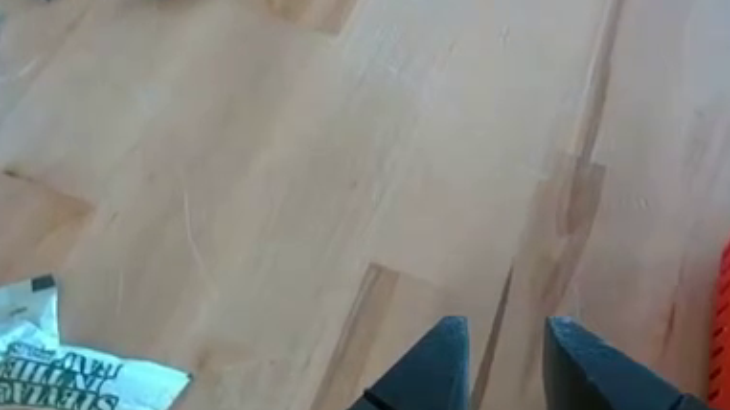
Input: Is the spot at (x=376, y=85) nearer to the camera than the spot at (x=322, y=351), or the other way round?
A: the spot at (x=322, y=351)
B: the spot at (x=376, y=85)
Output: A
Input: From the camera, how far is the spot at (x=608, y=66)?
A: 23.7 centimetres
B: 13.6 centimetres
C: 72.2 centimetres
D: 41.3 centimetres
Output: A
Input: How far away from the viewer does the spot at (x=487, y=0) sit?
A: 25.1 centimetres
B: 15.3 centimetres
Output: A
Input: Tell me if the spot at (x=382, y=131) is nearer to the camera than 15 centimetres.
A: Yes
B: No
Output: B
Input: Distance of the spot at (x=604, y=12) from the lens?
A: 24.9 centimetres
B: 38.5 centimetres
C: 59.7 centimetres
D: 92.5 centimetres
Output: A
